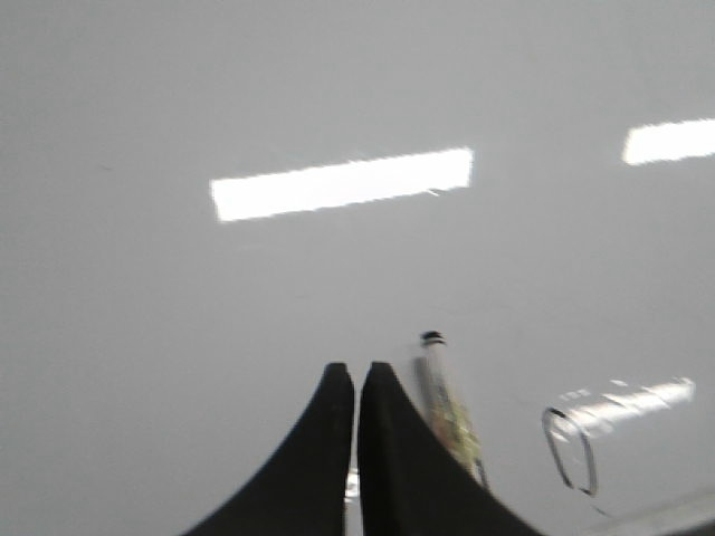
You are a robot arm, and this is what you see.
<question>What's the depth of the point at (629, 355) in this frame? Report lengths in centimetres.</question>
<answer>The camera is 42.1 centimetres from the point at (629, 355).</answer>
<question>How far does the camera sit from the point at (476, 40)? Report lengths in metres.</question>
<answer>Looks like 0.527 metres.</answer>
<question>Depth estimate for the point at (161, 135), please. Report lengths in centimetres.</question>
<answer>41.7 centimetres.</answer>
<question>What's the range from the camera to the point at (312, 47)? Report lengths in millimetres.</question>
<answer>Somewhere near 483 millimetres.</answer>
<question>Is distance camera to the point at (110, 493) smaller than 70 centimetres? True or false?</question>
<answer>True.</answer>
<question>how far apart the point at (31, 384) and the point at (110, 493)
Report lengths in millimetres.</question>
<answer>Straight line: 79 millimetres.</answer>
